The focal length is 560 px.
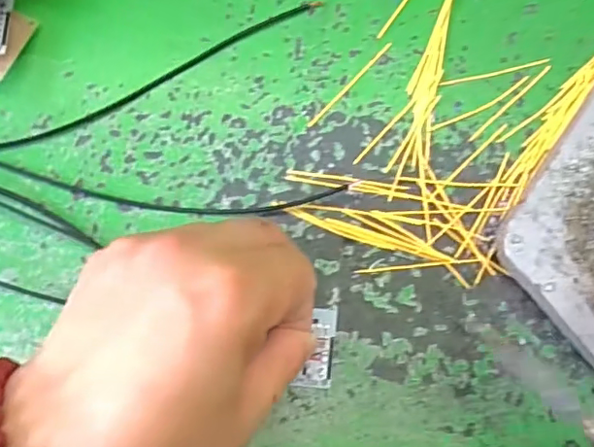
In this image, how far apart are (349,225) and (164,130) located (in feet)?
0.292

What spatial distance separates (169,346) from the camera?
154 mm

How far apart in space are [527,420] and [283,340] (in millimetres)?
116

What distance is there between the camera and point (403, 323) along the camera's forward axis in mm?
239

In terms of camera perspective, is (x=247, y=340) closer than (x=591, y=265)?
Yes

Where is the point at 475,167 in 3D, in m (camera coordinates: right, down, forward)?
(0.080, -0.025, 0.249)

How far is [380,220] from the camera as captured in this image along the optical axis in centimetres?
24.2

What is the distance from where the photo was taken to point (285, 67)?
0.801 ft

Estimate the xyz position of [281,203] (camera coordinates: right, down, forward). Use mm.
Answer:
(-6, -8, 237)

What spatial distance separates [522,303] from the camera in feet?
0.799

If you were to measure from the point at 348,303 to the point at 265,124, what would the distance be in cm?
8.5

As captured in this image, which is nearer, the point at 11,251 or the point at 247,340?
the point at 247,340

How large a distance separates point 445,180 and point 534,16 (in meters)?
0.092

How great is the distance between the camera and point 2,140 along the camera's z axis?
0.229m

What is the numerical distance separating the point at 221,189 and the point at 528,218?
0.429 ft

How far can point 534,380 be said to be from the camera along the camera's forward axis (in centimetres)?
19.3

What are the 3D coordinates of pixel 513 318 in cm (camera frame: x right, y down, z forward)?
(9.5, 4.1, 24.4)

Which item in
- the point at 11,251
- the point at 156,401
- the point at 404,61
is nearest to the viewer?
the point at 156,401

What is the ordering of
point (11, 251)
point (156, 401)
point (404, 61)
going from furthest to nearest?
1. point (404, 61)
2. point (11, 251)
3. point (156, 401)

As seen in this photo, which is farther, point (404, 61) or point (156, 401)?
point (404, 61)

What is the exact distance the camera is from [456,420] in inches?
9.30

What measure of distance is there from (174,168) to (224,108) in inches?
1.33

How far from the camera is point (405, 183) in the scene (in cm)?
24.2
